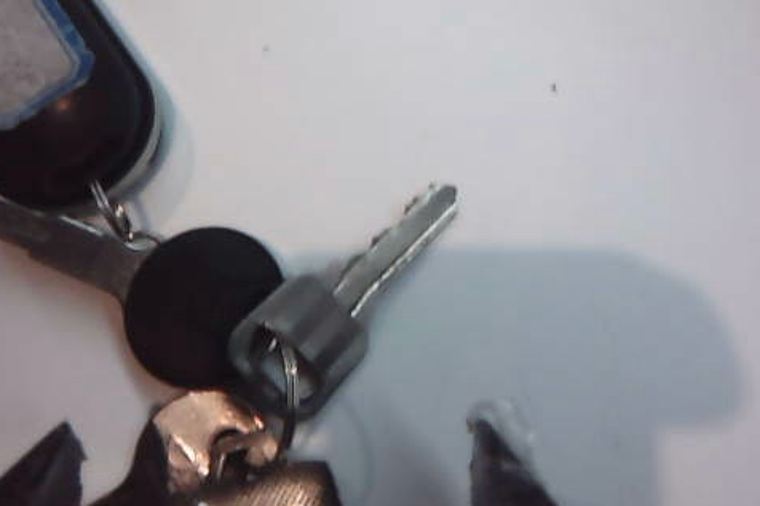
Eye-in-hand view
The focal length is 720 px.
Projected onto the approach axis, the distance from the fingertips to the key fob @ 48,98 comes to 6 centimeters.
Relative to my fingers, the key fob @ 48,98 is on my left.
